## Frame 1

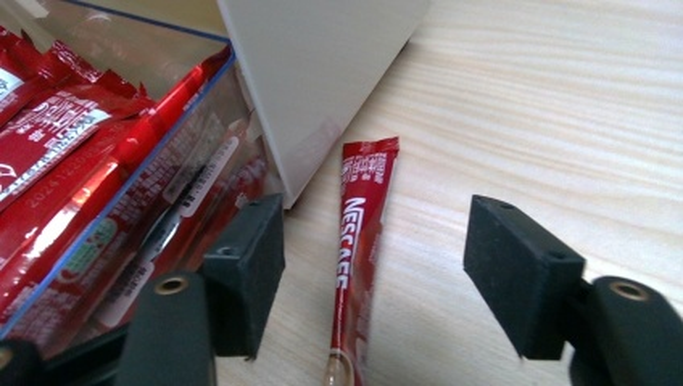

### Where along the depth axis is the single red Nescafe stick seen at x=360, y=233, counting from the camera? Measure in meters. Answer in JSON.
{"estimate_m": 0.123}

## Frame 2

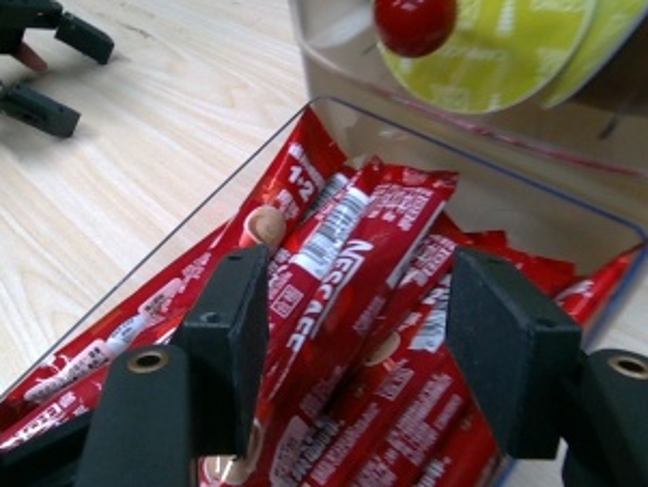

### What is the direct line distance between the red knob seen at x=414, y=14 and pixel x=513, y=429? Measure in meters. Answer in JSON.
{"estimate_m": 0.078}

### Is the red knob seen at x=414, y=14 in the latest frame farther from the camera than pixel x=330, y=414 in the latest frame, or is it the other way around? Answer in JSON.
{"estimate": "pixel x=330, y=414 in the latest frame"}

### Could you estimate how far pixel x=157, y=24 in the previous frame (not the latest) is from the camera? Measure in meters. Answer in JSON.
{"estimate_m": 0.089}

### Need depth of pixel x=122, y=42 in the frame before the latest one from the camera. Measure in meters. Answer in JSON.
{"estimate_m": 0.105}

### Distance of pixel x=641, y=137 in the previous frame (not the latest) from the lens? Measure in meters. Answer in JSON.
{"estimate_m": 0.163}

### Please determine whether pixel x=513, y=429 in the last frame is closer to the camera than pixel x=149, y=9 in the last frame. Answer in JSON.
{"estimate": true}

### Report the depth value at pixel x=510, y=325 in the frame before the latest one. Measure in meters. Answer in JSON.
{"estimate_m": 0.077}

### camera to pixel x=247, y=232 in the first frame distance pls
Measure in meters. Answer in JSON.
{"estimate_m": 0.073}

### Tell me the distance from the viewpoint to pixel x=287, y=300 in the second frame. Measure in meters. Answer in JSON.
{"estimate_m": 0.144}

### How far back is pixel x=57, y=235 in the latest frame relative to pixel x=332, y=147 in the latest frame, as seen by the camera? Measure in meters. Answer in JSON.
{"estimate_m": 0.079}

